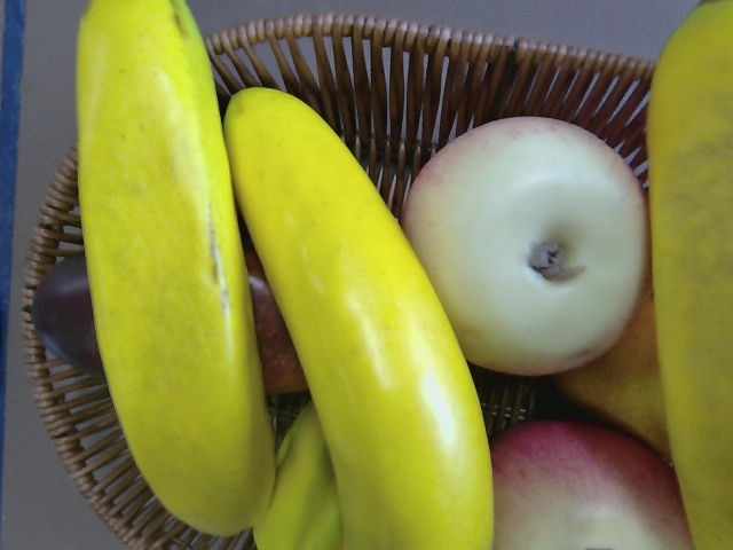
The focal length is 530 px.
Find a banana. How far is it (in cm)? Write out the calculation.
Location: (172, 303)
Opposite edges: (89, 279), (241, 254)
Apparent size = sqrt((241 - 89)^2 + (279 - 254)^2) = 154 px
Real size: about 4.0 cm
Distance from the camera = focal length * real size / apparent size = 530 * 4.0 / 154 = 13.8 cm
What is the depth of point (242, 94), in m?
0.170
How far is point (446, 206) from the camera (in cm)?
15.0
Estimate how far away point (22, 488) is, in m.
0.264
